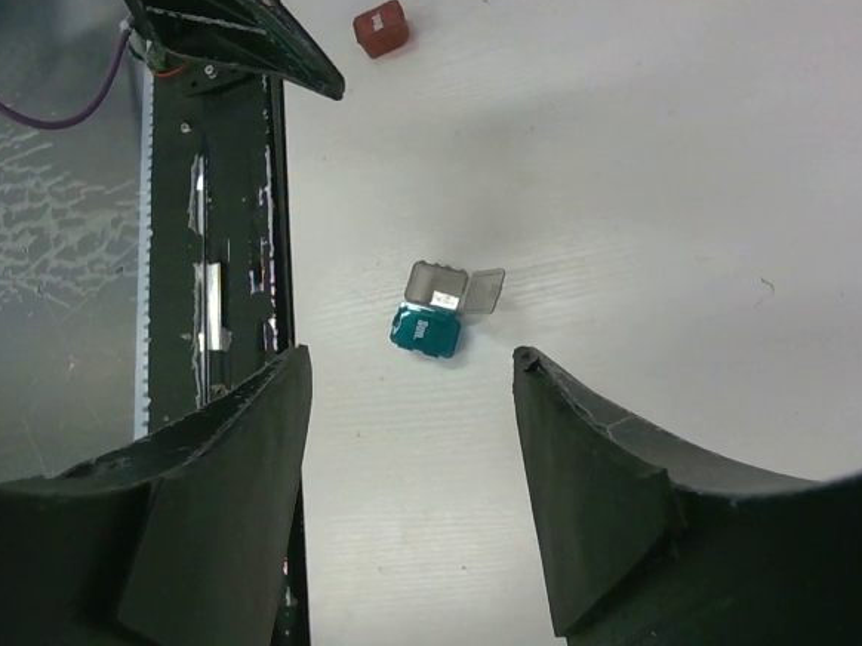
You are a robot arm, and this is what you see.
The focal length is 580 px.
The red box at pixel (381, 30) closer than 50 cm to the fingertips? Yes.
